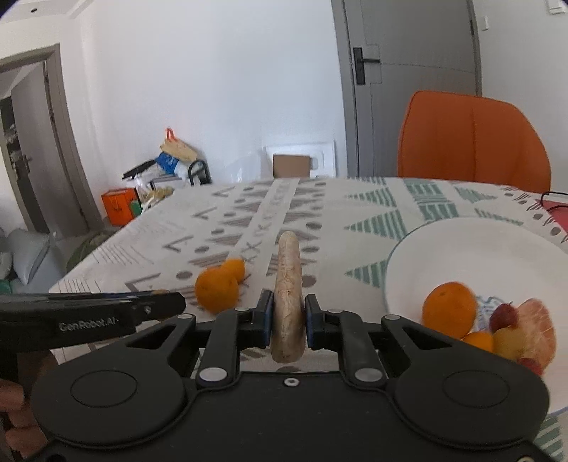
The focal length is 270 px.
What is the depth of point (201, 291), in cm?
20.4
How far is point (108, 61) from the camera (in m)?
1.48
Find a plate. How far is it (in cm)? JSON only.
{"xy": [443, 245], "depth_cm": 21.3}
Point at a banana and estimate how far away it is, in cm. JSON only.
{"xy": [288, 295], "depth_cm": 12.1}
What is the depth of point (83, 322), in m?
0.09
